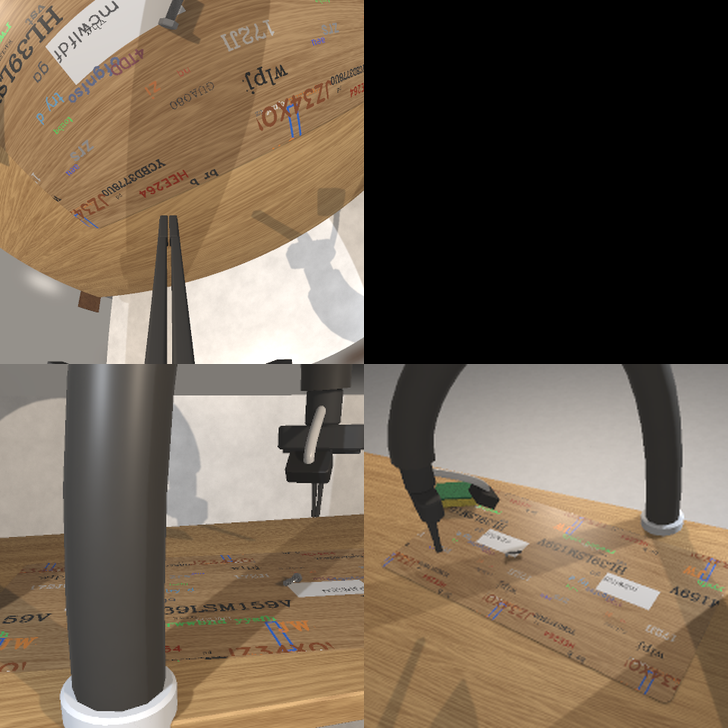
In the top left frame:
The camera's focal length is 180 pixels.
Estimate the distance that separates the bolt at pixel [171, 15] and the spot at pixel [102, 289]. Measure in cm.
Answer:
about 66.4 cm
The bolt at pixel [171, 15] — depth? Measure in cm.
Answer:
about 8.5 cm
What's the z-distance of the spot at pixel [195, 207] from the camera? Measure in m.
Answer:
about 0.225 m
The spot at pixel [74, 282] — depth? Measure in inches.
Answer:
about 17.0 in
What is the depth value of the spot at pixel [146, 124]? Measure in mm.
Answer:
about 149 mm
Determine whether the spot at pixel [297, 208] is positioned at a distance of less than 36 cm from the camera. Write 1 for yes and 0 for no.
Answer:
1
